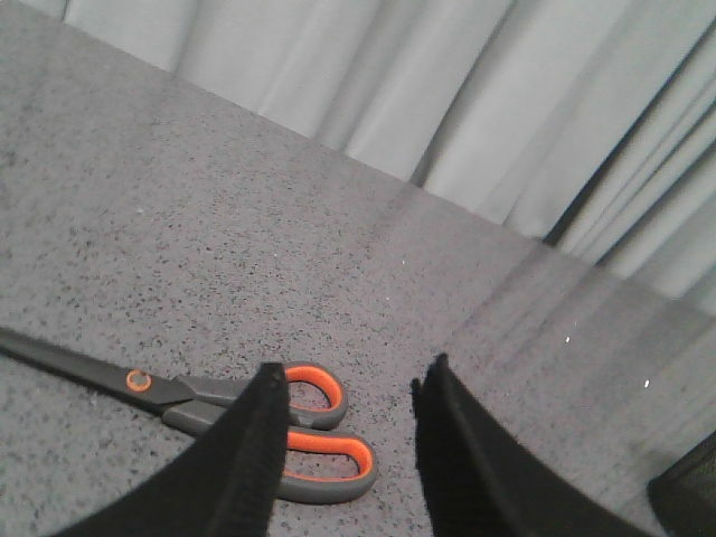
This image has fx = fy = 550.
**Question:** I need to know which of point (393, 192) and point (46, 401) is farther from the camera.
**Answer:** Point (393, 192).

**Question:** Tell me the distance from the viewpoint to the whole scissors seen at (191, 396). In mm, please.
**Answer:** 250 millimetres.

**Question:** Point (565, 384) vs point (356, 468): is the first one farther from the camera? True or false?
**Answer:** True.

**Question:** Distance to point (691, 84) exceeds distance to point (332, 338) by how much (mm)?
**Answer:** 320 millimetres.

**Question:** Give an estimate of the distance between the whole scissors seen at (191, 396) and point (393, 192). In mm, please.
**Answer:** 402 millimetres.

